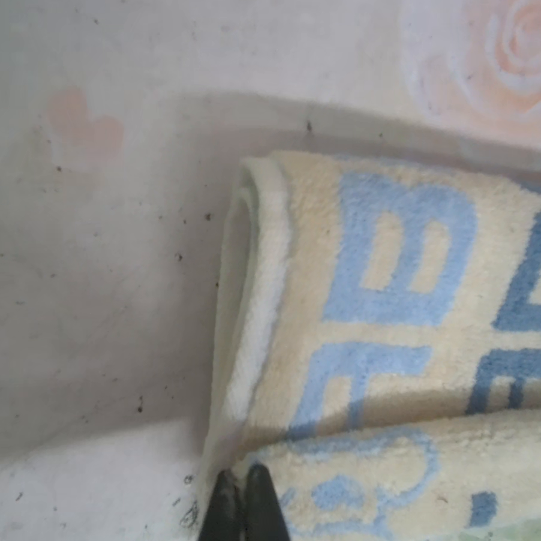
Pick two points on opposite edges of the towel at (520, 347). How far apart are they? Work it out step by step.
True span ≈ 9.6 cm
Opposite edges: (503, 523), (537, 185)
Span in the image = √((537 - 503)² + (523 - 185)²) = 340 px
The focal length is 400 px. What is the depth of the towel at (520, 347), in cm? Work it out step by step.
Depth = focal length · true span / span in the image = 400 · 9.6 / 340 = 11.3 cm
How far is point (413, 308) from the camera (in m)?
0.10
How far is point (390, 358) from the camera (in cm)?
10.6
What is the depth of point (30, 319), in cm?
9.6
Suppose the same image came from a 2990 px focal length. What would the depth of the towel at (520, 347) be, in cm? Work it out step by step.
Depth = focal length · true span / span in the image = 2990 · 9.6 / 340 = 84.4 cm
